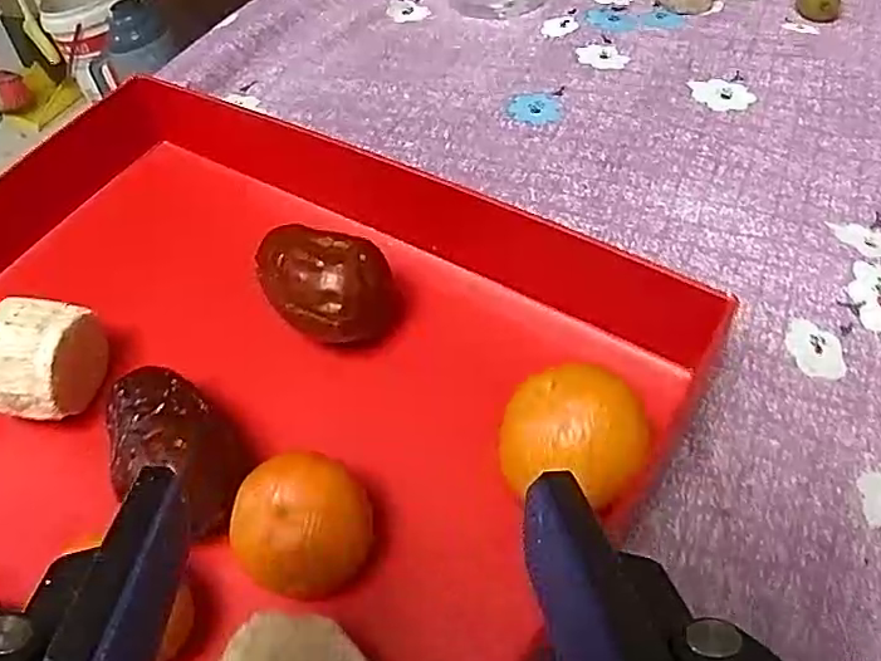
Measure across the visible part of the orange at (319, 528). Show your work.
True size: about 3.2 cm
Edges: (232, 507), (373, 542)
Size in the image = sqrt((373 - 232)^2 + (542 - 507)^2) = 145 px
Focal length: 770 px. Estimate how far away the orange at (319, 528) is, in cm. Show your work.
Depth = focal length * true size / size in the image = 770 * 3.2 / 145 = 17.0 cm
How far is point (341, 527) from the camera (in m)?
0.16
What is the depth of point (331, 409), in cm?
20.7
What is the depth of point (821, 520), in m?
0.15
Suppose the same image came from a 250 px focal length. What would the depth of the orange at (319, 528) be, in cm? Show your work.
Depth = focal length * true size / size in the image = 250 * 3.2 / 145 = 5.5 cm
